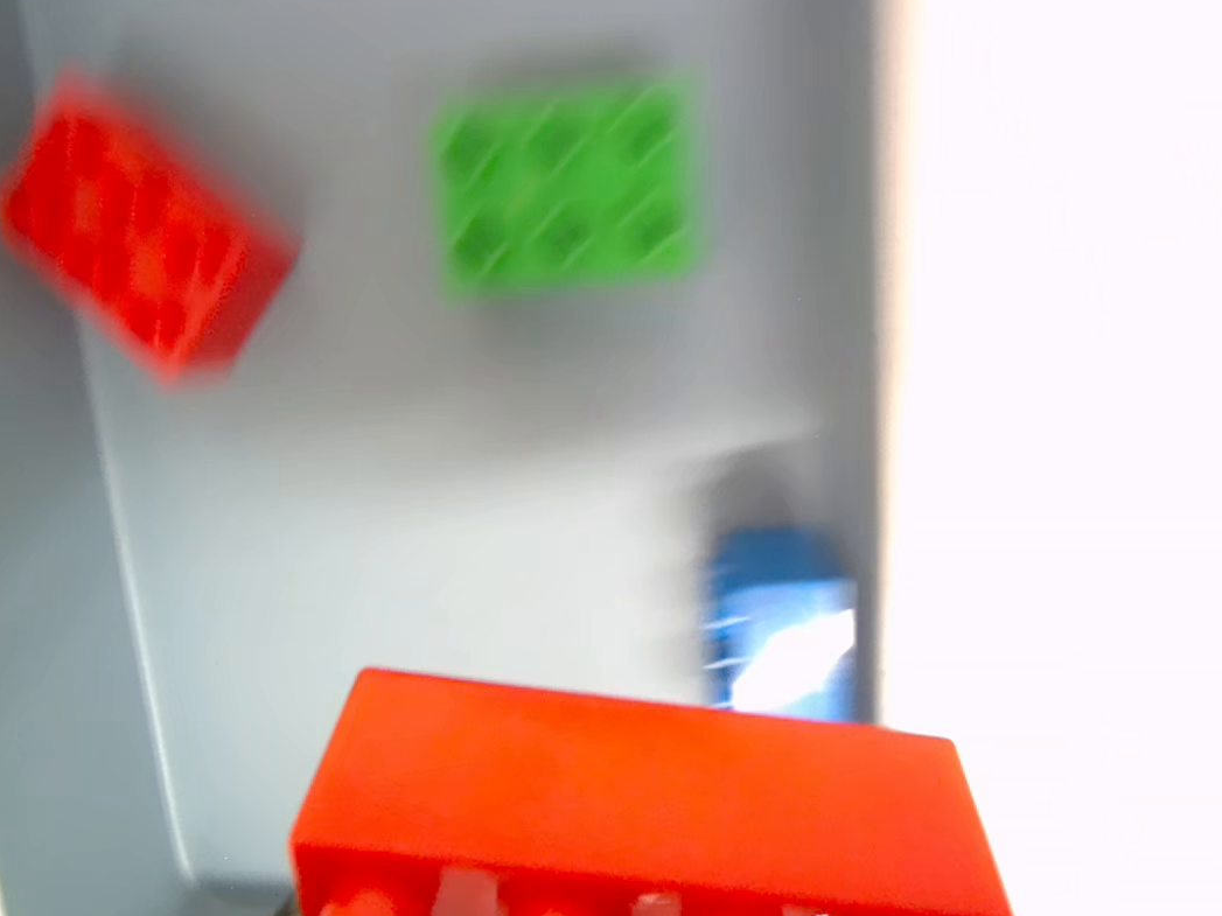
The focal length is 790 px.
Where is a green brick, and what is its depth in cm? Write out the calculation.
Pixel: (563, 170)
Edges: (439, 199), (690, 175)
Span in the image = sqrt((690 - 439)**2 + (199 - 175)**2) = 252 px
Real span ~ 4.8 cm
Distance from the camera = focal length * real span / span in the image = 790 * 4.8 / 252 = 15.0 cm
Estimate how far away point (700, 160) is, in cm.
16.6
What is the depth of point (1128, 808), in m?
0.186
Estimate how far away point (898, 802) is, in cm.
7.2
